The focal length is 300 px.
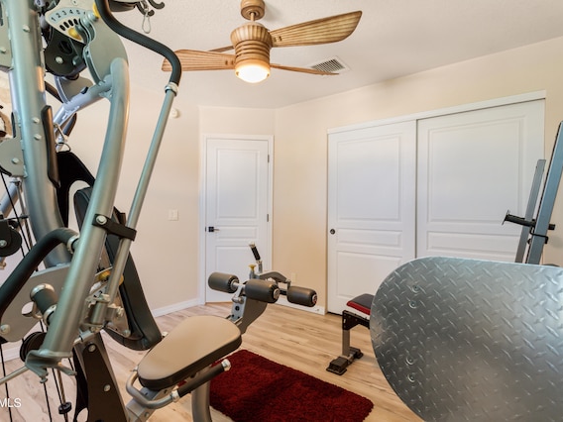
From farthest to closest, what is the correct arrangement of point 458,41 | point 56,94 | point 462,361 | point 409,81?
point 409,81, point 458,41, point 56,94, point 462,361

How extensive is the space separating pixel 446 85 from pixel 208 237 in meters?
2.97

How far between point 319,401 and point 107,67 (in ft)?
6.45

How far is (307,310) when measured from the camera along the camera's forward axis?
11.4 feet

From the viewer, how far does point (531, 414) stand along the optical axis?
1.26 feet

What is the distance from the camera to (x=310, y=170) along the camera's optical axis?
3595mm

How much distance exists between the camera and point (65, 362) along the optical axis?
89.2 inches

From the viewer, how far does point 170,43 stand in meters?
2.31

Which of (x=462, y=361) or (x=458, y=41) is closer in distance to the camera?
(x=462, y=361)

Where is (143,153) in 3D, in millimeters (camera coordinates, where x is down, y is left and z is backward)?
(-624, 1492, -3145)

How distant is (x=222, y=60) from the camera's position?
183 cm

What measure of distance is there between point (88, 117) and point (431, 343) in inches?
126

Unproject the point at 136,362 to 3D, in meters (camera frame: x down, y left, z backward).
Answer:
(1.13, 1.08, -2.17)

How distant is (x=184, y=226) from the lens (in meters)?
3.56

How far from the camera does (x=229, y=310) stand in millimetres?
3424

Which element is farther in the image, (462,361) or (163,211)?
(163,211)

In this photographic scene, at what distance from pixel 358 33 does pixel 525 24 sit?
45.3 inches

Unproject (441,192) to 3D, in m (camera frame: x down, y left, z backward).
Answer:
(-0.17, -1.47, -2.83)

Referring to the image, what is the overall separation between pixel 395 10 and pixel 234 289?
2043 mm

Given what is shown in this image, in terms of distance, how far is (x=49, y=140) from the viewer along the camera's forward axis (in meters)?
0.69

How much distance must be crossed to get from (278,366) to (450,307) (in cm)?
204

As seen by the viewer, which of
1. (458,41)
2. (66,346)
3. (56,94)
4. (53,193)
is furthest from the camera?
(458,41)

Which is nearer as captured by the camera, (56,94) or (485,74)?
(56,94)
